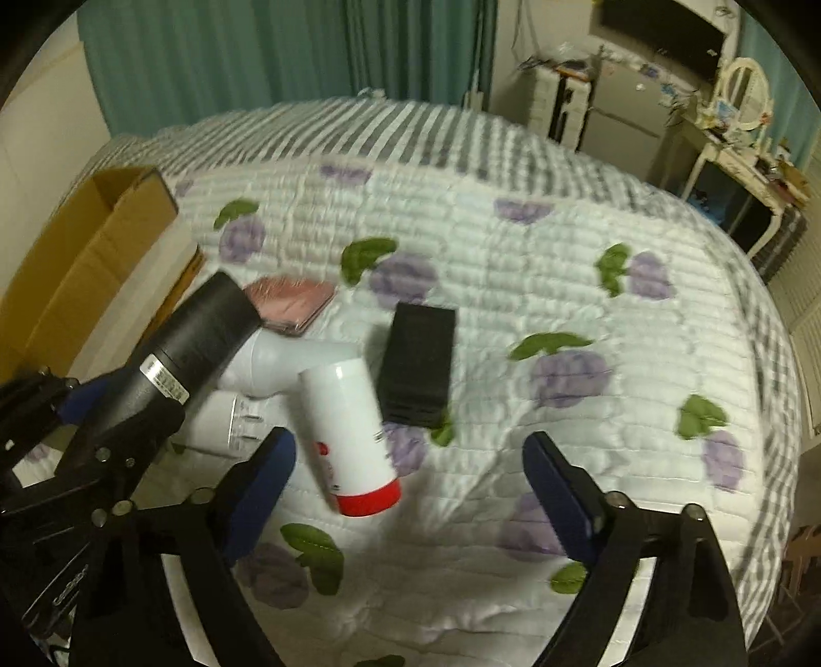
Q: Any idea how wide the black power adapter located at (414, 376) is? (Unit: millimetres) Return JSON.
A: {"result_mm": 34}
Q: In the real world, how long is the black power adapter located at (414, 376)? (Unit: millimetres) Return JSON.
A: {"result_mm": 66}
